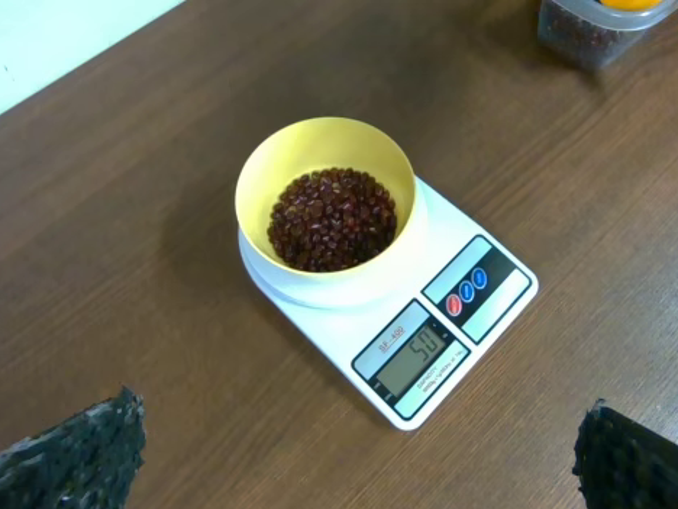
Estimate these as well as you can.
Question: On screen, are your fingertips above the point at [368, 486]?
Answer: Yes.

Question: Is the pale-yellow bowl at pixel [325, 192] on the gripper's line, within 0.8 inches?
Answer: no

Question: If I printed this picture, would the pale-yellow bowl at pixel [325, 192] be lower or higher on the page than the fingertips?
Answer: The pale-yellow bowl at pixel [325, 192] is higher in the picture.

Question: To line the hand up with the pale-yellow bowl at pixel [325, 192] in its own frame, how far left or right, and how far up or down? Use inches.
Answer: To line the gripper up with the pale-yellow bowl at pixel [325, 192] in its own frame, it should move 1.2 inches left and 1.4 inches down.

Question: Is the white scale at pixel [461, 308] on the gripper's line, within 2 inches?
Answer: no

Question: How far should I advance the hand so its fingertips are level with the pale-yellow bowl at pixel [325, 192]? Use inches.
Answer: Projected onto the approach axis, the distance from the fingertips to the pale-yellow bowl at pixel [325, 192] comes to 10.6 inches.

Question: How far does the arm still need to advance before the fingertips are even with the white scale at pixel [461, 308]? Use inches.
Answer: The forward offset of the white scale at pixel [461, 308] from the gripper's fingertips along the tool axis is 8.8 inches.

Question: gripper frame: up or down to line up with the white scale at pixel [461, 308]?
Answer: In the tool frame, the vertical direction toward the white scale at pixel [461, 308] is down.

